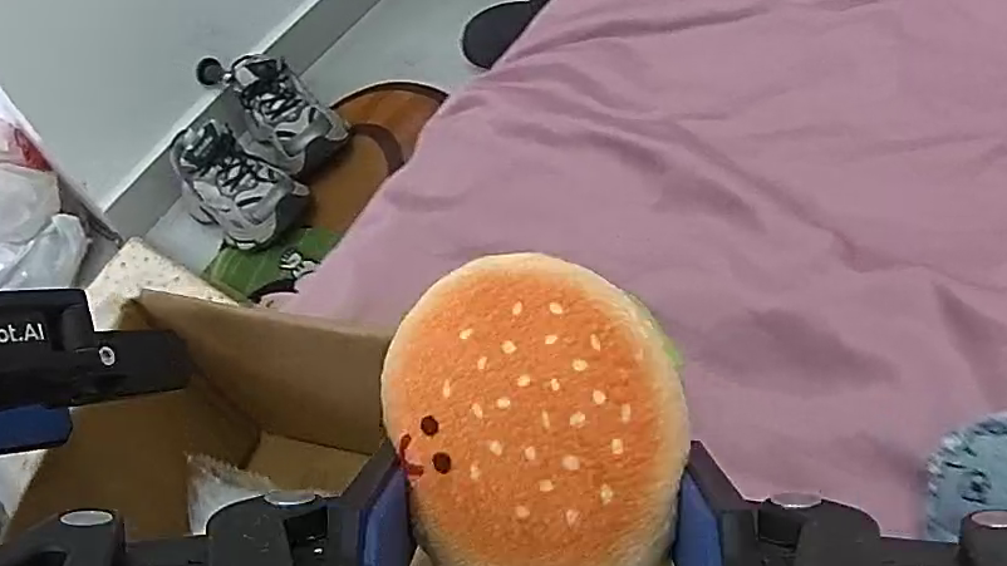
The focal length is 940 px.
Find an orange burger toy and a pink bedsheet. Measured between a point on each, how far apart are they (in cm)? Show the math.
Orange burger toy: at (540, 434), depth ≈ 11.9 cm
Pink bedsheet: at (961, 158), depth ≈ 34.2 cm
Offset in the image plane ≈ 17.2 cm
Depth offset = 34.2 - 11.9 = 22.3 cm
Total distance = √(offset in the image plane² + depth offset²) = √(17.2² + 22.3²) = 28.2 cm
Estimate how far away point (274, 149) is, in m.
1.196
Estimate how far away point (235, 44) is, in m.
1.370
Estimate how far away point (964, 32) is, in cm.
38.6
